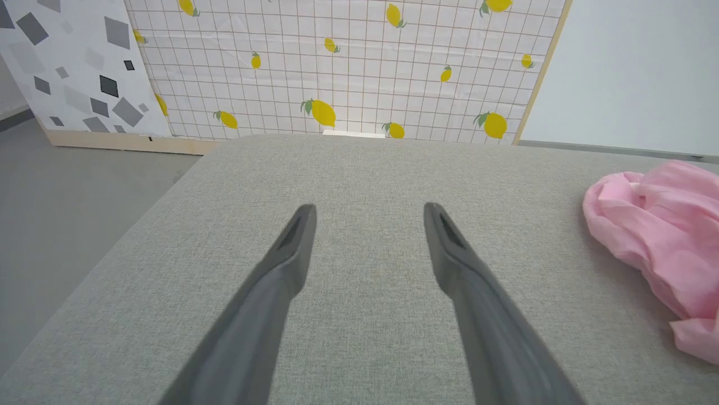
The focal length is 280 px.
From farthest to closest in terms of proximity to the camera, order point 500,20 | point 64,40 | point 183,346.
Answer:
point 64,40 > point 500,20 > point 183,346

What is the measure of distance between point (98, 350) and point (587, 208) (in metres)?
0.426

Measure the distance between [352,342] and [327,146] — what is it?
0.282 meters

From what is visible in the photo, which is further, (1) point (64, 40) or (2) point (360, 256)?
(1) point (64, 40)

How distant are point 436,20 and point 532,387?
0.846m

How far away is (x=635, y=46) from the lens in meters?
0.852

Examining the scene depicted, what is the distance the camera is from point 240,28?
75.4 cm

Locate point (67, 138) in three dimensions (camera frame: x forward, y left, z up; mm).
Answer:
(991, 1077, 200)

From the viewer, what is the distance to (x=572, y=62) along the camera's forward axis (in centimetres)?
89.6

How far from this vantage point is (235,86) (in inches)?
33.47

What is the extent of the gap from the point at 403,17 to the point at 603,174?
1.965 ft

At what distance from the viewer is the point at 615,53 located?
0.872m

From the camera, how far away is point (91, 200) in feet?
2.670

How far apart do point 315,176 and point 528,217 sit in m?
0.240

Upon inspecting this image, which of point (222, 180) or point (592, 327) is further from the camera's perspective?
point (222, 180)

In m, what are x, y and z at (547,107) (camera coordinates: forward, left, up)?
(0.991, -0.699, 0.311)

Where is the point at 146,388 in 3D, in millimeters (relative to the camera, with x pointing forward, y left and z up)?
(164, 129, -121)

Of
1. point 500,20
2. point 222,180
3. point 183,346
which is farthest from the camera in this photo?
point 500,20

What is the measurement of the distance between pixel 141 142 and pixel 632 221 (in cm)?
127.9

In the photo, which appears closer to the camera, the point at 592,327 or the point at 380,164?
the point at 592,327

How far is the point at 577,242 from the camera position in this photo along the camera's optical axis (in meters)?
0.258

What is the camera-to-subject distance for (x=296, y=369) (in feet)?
0.577

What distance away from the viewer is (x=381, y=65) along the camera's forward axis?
0.793 m
